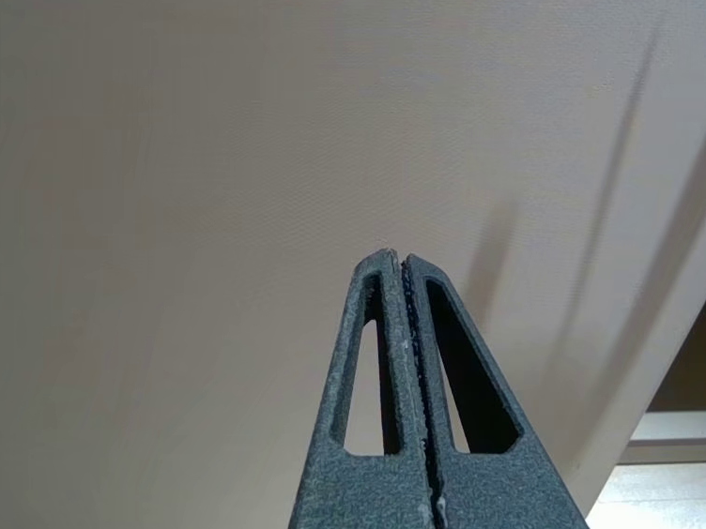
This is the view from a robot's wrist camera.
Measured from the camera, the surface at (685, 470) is 0.952 m away.
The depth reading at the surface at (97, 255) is 0.499 m.
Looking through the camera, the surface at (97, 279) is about 0.514 m away.
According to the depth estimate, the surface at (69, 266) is 0.502 m from the camera.
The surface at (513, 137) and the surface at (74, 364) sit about 0.442 m from each other.
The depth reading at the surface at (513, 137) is 0.471 m.
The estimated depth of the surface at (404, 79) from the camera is 0.435 m.
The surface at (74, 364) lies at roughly 0.571 m from the camera.
